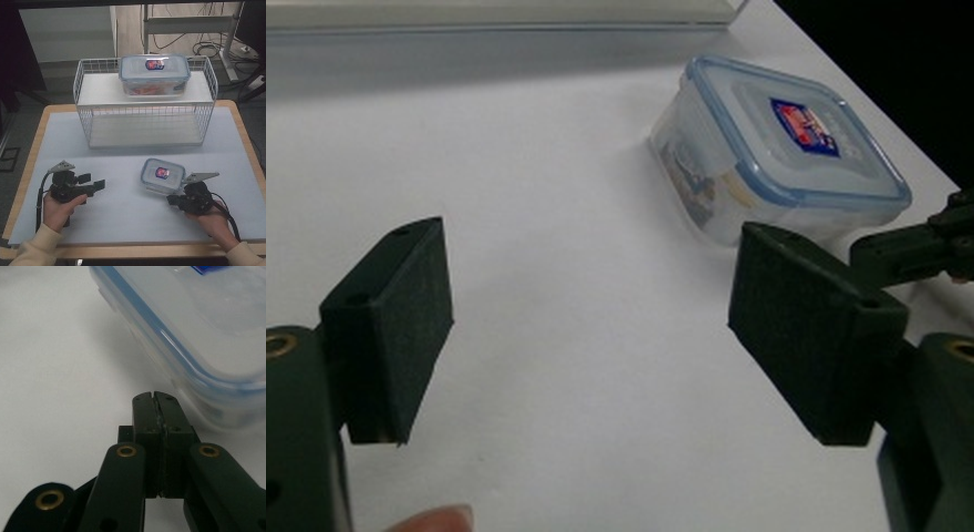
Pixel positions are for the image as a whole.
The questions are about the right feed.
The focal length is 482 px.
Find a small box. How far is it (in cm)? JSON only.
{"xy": [775, 142], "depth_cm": 22.0}
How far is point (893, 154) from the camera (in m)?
0.420
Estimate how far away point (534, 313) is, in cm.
17.8
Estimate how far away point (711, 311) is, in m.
0.218
